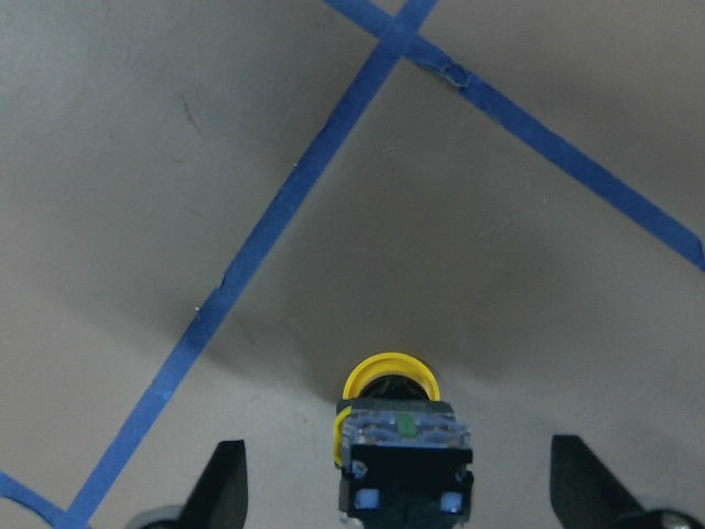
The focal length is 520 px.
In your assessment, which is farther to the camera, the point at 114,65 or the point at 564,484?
the point at 114,65

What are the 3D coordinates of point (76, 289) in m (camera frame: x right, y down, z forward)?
(-0.115, 0.010, 0.207)

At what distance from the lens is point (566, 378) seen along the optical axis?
8.52 inches

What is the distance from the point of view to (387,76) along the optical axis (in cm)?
19.8

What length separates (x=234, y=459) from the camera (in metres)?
0.128

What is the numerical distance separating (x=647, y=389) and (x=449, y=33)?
167mm

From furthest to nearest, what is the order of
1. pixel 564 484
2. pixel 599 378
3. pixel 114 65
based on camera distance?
pixel 599 378 > pixel 114 65 > pixel 564 484

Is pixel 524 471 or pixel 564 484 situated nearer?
pixel 564 484

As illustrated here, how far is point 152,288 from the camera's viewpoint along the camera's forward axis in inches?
8.19

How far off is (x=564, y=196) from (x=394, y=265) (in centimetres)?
7.3

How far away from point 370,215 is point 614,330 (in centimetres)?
11.2

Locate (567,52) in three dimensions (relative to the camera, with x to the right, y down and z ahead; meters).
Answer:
(0.079, -0.081, 0.197)

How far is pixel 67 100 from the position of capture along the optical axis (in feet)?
0.646

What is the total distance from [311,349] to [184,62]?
12.3 cm

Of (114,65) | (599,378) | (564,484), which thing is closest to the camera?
(564,484)

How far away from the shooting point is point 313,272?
0.683 ft

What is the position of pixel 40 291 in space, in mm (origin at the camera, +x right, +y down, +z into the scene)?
(-130, 11, 207)

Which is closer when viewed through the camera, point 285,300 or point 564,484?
point 564,484

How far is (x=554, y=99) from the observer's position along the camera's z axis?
0.656 feet

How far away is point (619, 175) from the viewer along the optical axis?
20.4 cm

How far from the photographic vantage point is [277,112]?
0.654ft

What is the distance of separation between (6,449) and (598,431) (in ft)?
0.827

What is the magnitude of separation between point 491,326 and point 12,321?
19.5 cm
